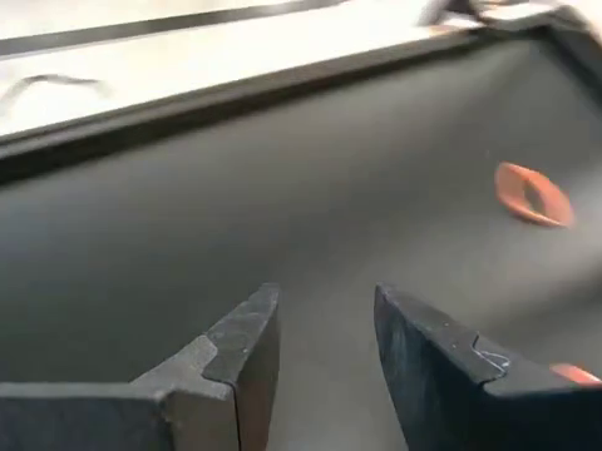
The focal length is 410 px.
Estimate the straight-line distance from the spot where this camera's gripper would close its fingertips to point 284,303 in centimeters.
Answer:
18.2

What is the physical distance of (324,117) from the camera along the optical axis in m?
0.381

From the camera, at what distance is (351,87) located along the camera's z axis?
409 mm

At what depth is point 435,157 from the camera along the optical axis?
39.5 centimetres

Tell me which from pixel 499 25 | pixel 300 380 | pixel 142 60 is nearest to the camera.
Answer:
pixel 300 380

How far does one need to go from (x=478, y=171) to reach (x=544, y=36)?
299 mm

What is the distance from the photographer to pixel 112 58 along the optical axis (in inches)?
56.16

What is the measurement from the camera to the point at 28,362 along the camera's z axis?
0.230 metres

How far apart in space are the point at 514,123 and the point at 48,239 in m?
0.462

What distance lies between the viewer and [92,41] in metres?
1.441

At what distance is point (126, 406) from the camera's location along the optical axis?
3.4cm

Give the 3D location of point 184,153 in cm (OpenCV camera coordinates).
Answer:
(-9.3, -5.8, 32.3)

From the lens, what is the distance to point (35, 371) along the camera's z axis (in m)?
0.229

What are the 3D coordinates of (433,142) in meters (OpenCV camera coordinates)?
(0.130, -0.082, 0.404)

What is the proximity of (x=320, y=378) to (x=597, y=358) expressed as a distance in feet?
0.793

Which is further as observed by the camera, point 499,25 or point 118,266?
point 499,25

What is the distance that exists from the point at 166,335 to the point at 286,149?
181mm

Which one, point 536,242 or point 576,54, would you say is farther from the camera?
point 576,54

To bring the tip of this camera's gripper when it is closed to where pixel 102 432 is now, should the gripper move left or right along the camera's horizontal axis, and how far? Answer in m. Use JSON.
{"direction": "left", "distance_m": 0.025}

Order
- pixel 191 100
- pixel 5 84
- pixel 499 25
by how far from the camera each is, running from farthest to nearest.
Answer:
pixel 5 84, pixel 499 25, pixel 191 100

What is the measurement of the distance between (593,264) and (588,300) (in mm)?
41

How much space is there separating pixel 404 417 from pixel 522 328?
294 mm

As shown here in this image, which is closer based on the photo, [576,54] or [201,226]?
[201,226]

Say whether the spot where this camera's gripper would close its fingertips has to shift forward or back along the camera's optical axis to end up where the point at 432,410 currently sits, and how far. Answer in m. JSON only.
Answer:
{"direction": "back", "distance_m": 0.037}

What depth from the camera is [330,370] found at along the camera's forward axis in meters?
0.274

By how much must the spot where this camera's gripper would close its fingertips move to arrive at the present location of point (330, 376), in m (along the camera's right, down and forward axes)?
(0.012, 0.081, 0.163)

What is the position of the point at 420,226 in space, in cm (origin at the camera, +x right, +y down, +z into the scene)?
(10.2, 0.1, 35.1)
